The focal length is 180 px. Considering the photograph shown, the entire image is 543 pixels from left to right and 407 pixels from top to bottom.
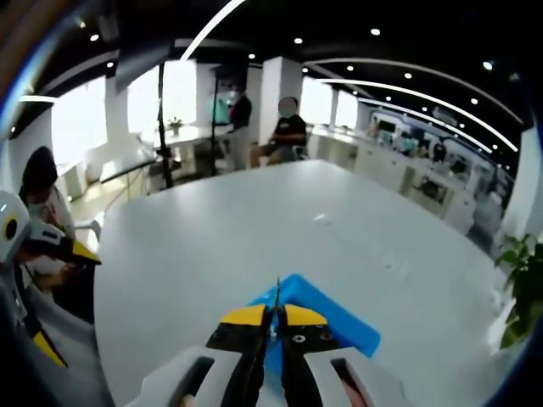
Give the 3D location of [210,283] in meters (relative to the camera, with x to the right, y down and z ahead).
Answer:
(-0.115, 0.121, 0.299)

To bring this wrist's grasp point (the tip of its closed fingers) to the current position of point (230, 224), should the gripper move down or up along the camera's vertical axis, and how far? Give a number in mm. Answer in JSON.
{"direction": "up", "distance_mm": 44}

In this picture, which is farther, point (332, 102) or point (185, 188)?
point (332, 102)

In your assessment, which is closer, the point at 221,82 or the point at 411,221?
the point at 411,221

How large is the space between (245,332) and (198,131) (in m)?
2.933

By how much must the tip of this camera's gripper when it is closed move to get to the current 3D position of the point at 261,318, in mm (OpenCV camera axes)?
(-10, -10, -44)

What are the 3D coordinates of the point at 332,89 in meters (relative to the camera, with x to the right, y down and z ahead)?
(1.749, -3.837, 4.199)

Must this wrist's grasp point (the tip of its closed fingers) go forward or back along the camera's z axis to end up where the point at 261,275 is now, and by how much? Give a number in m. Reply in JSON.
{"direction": "forward", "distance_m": 0.201}

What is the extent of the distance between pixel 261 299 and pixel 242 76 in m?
1.933

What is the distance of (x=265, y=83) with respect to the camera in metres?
3.148

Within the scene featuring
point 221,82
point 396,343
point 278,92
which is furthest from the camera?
point 278,92

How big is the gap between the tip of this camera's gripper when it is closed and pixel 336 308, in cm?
14.6

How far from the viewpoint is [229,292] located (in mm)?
289

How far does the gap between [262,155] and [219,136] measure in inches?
23.68

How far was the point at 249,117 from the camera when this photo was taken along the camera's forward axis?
7.182 feet

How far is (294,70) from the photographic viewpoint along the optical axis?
287.0cm

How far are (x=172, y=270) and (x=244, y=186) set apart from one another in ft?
1.391

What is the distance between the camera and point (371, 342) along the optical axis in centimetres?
17.9

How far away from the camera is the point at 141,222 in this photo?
424 mm

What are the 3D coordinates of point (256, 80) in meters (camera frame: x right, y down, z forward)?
(-0.406, -3.236, 3.366)

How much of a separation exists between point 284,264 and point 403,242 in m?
0.373

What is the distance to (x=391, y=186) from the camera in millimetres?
2034

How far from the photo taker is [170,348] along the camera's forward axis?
0.182 meters

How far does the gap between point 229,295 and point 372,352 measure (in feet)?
0.792

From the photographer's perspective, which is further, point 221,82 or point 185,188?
point 221,82

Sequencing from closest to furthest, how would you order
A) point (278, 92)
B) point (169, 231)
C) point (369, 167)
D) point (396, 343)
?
point (396, 343)
point (169, 231)
point (369, 167)
point (278, 92)

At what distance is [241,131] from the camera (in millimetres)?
2198
